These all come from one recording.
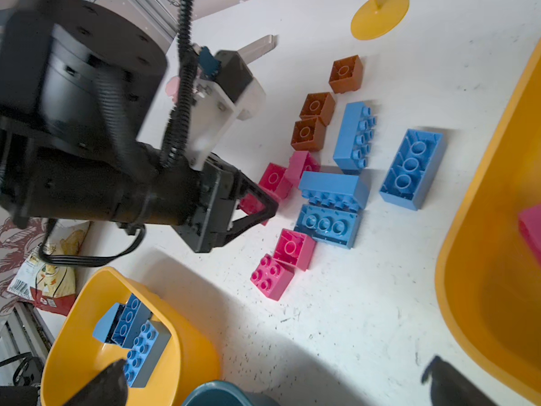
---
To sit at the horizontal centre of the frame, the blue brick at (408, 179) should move left.
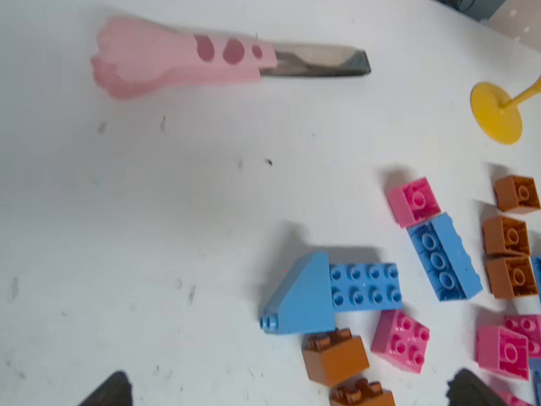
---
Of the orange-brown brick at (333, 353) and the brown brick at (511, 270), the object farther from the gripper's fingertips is the brown brick.
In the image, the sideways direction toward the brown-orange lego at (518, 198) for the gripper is right.
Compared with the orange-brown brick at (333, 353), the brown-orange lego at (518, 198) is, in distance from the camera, farther.
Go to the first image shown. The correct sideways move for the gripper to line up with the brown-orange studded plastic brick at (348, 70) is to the right.
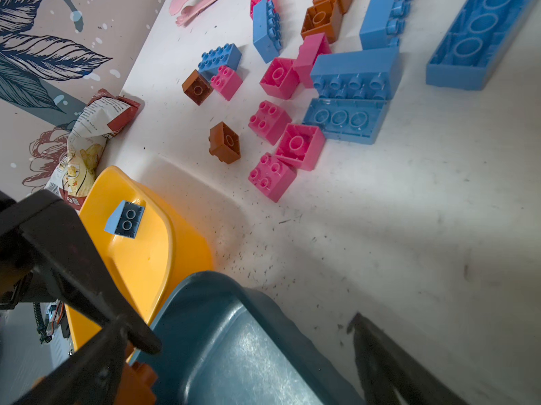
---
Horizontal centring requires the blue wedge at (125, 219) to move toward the right.
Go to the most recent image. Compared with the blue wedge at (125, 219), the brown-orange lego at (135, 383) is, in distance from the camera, closer.
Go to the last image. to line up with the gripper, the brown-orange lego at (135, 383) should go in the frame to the right.
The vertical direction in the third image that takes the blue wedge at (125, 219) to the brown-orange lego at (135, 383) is down.
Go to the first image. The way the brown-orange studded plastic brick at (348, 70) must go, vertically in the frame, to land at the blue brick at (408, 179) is down.
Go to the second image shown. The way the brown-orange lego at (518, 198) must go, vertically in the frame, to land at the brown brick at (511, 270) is down.
